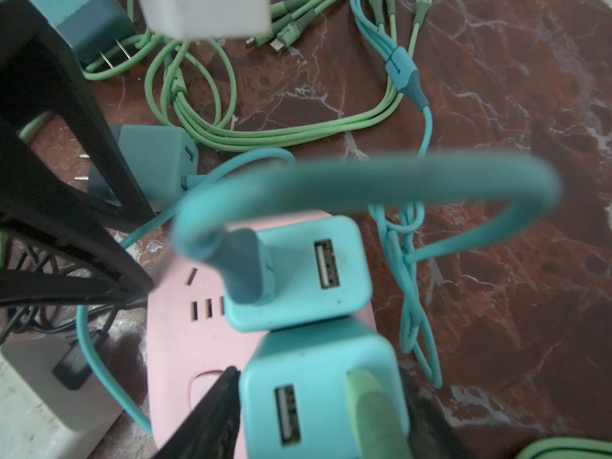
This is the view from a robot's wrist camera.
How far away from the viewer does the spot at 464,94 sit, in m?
roughly 0.171 m
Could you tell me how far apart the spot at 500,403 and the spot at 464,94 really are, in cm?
roughly 17.2 cm
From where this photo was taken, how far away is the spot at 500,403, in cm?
roughly 12.7 cm
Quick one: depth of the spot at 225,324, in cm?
roughly 11.2 cm
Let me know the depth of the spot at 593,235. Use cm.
roughly 14.5 cm
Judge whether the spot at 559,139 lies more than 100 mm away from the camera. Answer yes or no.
yes
